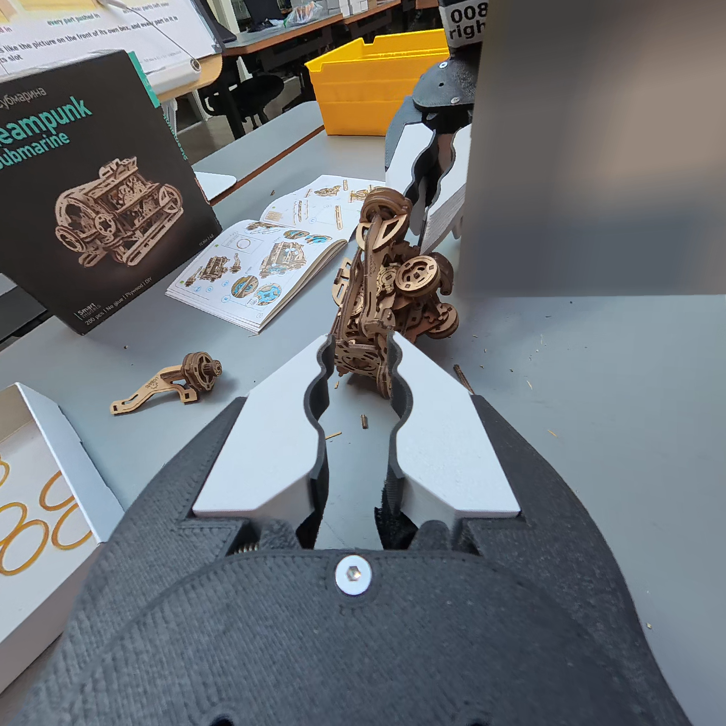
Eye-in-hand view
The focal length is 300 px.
Operator: Please determine how far apart the wooden model seen at (377, 283) and the black kit box seen at (90, 196) are.
1. 436 mm
2. 287 mm
3. 664 mm
Robot: 2.
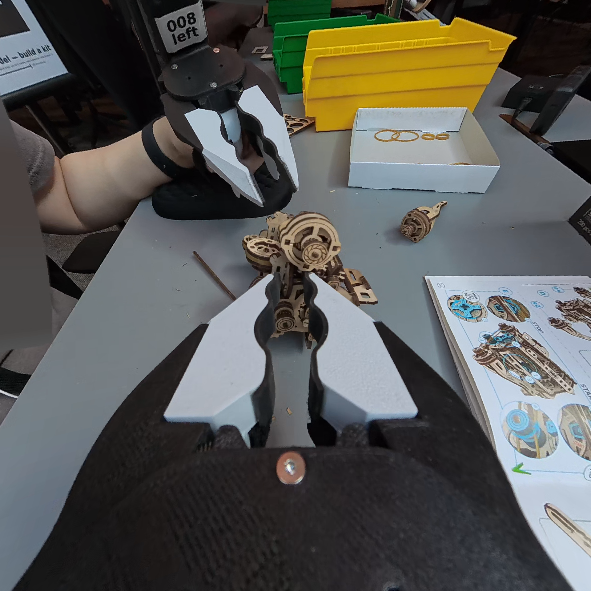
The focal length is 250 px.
Operator: Please determine how far apart the surface at (532, 52) and the table seen at (416, 223) are.
1. 9141 mm
2. 4266 mm
3. 1991 mm
4. 929 mm
Robot: 2.
